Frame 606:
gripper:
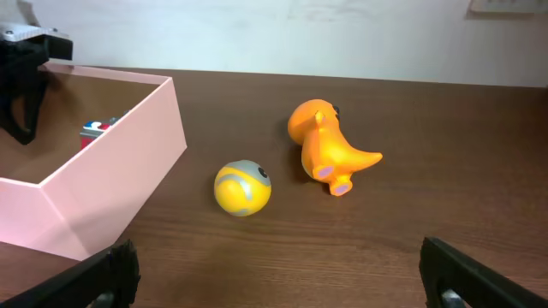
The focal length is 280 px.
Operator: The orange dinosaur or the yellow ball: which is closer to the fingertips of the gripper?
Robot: the yellow ball
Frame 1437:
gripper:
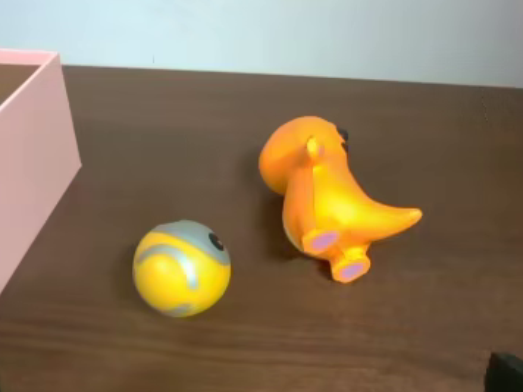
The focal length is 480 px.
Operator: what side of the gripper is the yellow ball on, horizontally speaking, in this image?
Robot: left
